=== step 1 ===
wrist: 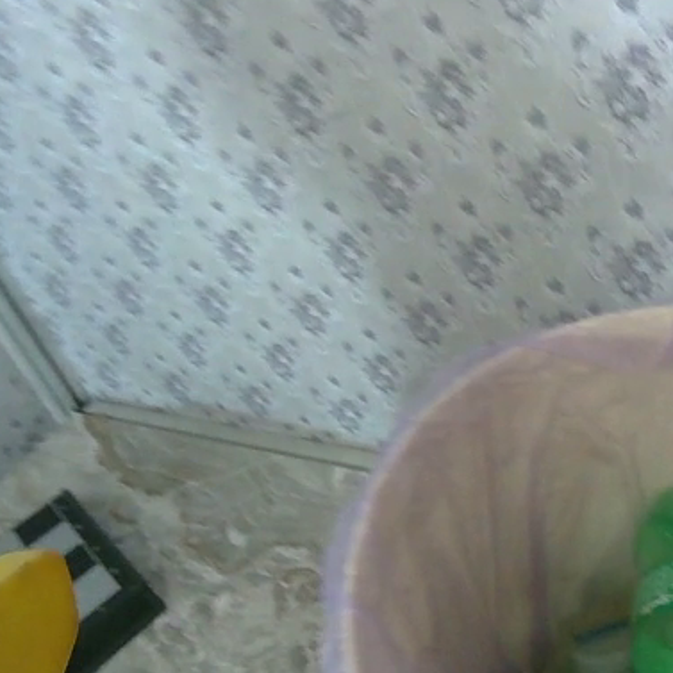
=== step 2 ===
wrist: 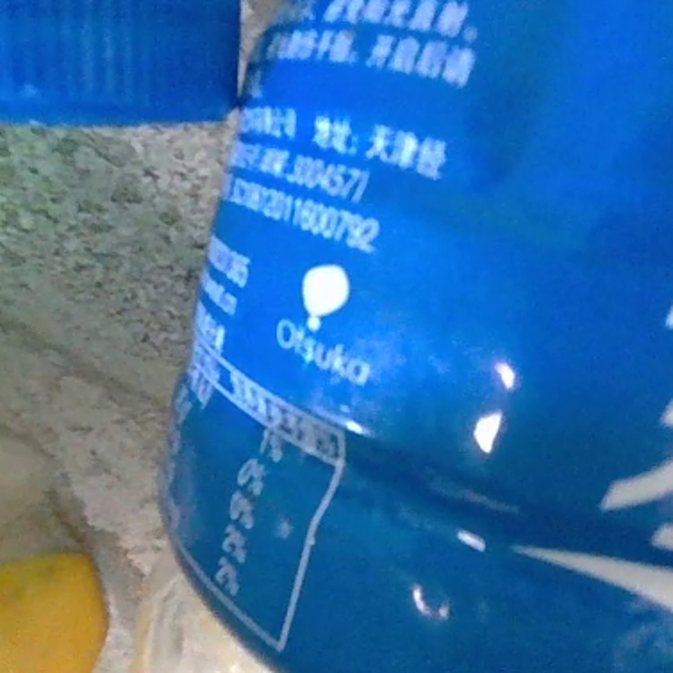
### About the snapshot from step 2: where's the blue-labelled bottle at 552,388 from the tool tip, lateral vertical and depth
right: 0.8 centimetres; up: 4.7 centimetres; back: 2.9 centimetres

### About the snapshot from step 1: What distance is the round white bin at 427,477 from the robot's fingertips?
21.6 centimetres

